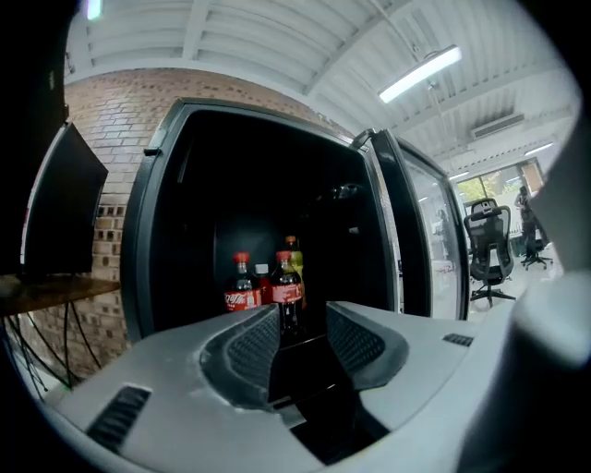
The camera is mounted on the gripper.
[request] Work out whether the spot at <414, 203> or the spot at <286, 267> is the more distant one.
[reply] the spot at <286, 267>
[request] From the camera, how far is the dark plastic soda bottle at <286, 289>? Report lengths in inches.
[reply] about 9.4in
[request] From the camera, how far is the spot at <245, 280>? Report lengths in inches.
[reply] about 8.5in
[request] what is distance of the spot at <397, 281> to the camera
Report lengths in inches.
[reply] about 8.1in
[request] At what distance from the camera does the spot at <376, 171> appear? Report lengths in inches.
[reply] about 9.7in
